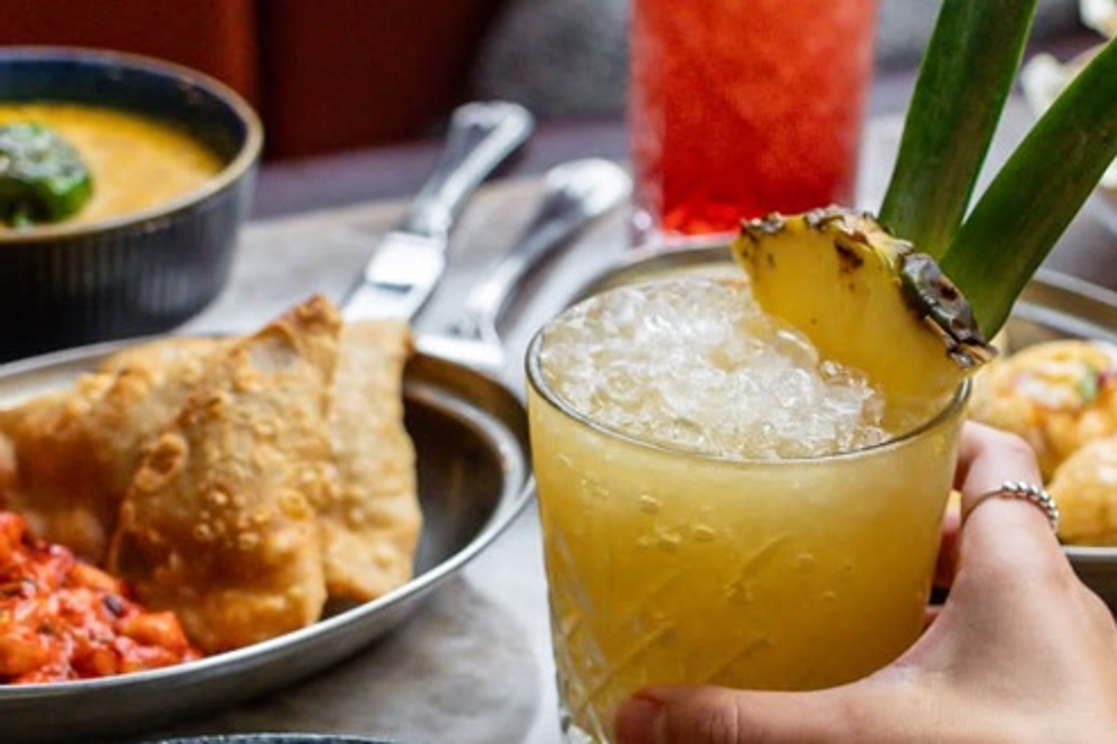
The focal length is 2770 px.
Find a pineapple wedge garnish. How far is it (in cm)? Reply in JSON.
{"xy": [867, 304], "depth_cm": 55.5}
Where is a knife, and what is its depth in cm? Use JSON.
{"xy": [437, 213], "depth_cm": 83.6}
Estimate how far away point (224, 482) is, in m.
0.65
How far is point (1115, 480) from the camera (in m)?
0.67
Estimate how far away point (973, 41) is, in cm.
57.7
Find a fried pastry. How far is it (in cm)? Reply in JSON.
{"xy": [240, 489], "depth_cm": 64.9}
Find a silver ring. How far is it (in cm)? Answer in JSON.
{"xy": [1023, 496], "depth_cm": 60.3}
